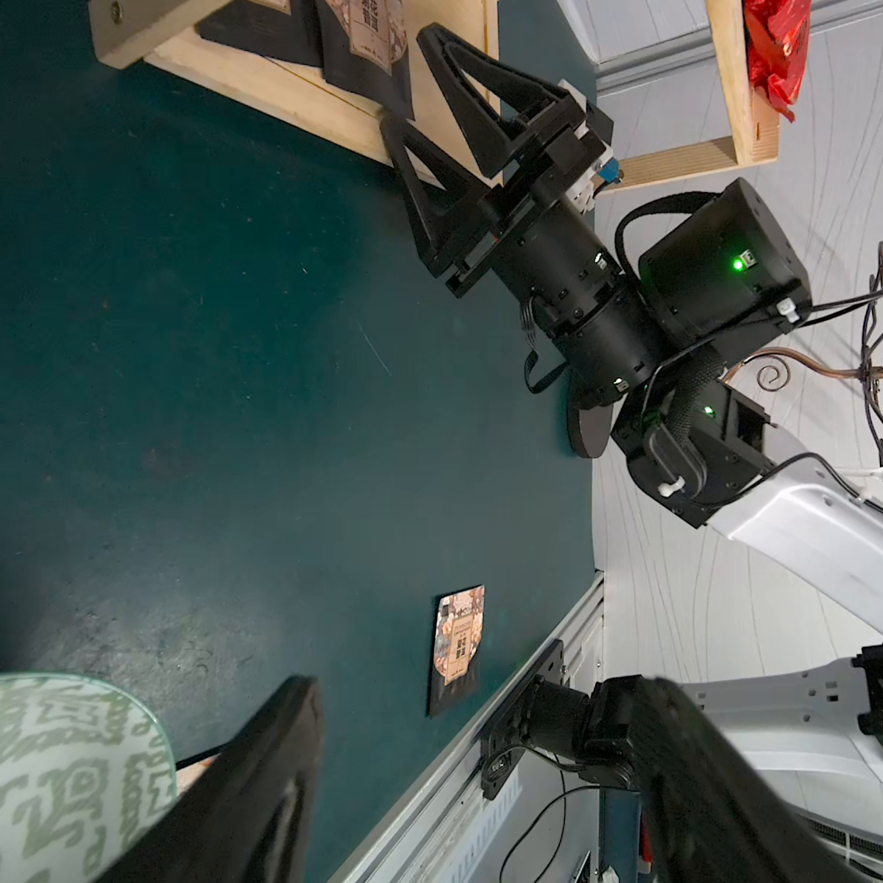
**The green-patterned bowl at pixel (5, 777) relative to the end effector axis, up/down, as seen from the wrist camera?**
down 83mm

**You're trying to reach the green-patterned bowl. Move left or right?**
left

